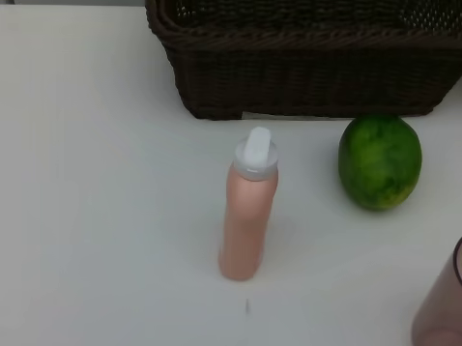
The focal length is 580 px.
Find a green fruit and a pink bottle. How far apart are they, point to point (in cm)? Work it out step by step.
Green fruit: pixel (380, 161), depth ≈ 44.2 cm
Pink bottle: pixel (246, 216), depth ≈ 37.1 cm
Gap across the image ≈ 11.3 cm
Depth gap = 44.2 − 37.1 = 7.1 cm
Straight-line distance = √(gap across the image² + depth gap²) = √(11.3² + 7.1²) = 13.3 cm
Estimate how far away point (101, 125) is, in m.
0.520
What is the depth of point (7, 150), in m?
0.494
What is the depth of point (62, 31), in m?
0.593
